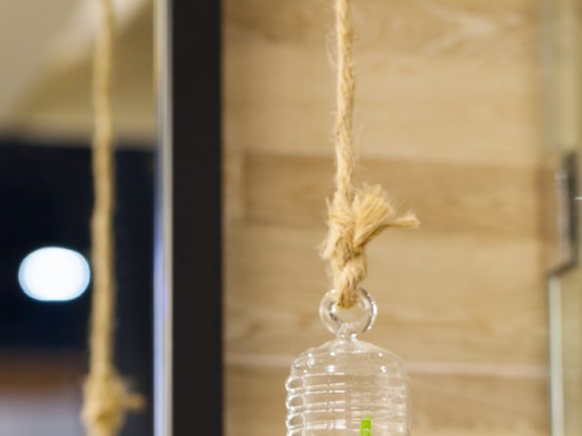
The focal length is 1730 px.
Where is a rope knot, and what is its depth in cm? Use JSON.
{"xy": [357, 235], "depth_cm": 59.7}
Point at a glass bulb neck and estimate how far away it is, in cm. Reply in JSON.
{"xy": [346, 398], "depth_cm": 59.8}
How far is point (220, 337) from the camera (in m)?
0.773
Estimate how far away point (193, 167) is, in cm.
78.2
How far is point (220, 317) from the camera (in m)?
0.774
